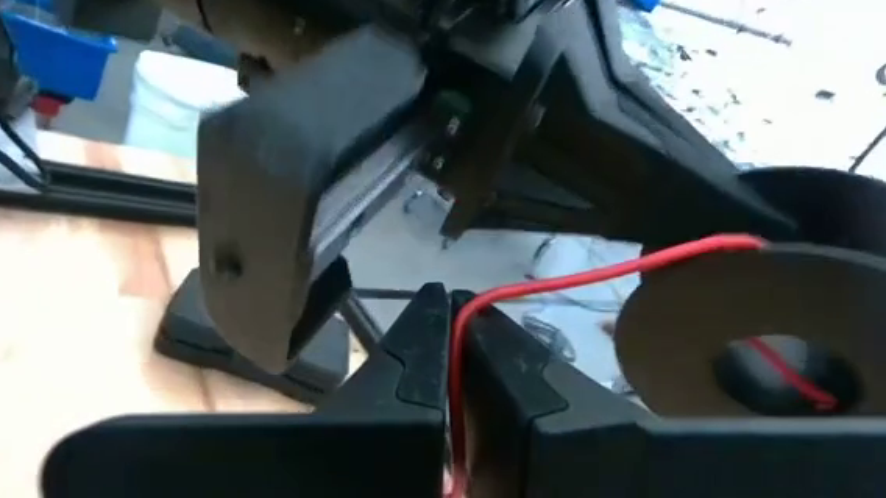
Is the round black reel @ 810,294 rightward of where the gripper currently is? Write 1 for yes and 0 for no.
1
